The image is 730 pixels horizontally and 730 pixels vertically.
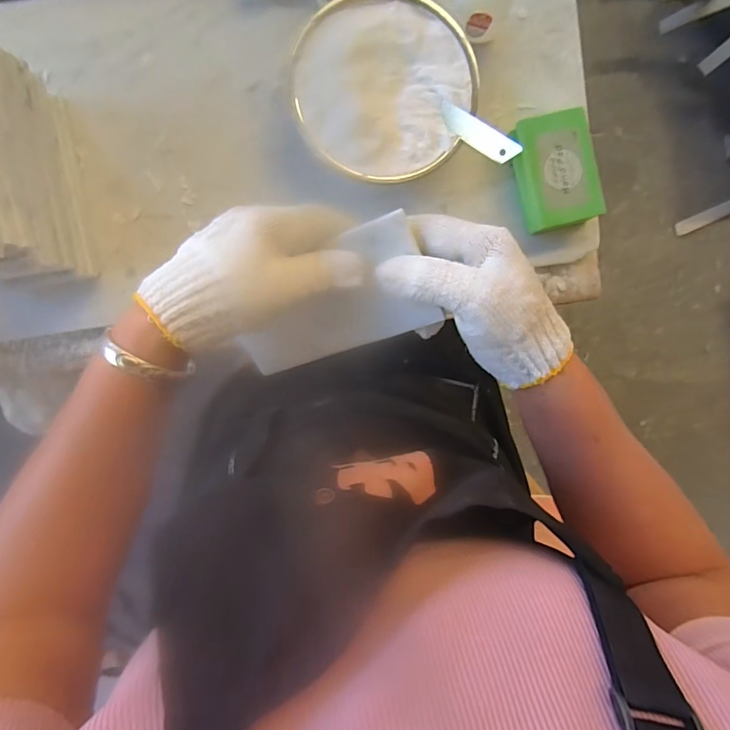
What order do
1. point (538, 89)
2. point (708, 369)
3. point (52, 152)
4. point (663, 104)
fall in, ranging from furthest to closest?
point (708, 369)
point (663, 104)
point (538, 89)
point (52, 152)

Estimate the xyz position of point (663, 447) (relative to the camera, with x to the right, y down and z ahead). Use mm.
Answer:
(975, 266, 1475)

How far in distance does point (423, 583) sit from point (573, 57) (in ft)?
1.487

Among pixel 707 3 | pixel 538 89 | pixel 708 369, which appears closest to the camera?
pixel 538 89

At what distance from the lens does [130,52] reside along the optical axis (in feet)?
1.230

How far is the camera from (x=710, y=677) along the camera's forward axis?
7.39 inches

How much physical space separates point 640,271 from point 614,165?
0.321 metres

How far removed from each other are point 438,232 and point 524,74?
0.238 metres

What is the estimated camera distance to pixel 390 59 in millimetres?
351

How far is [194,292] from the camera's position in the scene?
24.1cm

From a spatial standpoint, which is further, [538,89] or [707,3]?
[707,3]

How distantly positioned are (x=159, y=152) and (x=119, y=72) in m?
0.074

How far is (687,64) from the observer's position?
46.53 inches

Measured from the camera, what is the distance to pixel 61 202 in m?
0.347

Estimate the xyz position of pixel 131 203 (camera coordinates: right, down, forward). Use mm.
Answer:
(-206, -143, 387)

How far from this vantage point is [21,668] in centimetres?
23.3

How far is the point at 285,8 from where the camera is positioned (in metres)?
0.378

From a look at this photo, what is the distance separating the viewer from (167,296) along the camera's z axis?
0.239m

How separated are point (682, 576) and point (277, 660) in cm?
28.2

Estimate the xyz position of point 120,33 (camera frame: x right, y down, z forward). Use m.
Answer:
(-0.207, -0.282, 0.370)

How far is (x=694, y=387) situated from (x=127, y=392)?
1.654 meters

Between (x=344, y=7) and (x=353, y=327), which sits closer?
(x=353, y=327)

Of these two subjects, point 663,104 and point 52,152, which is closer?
point 52,152
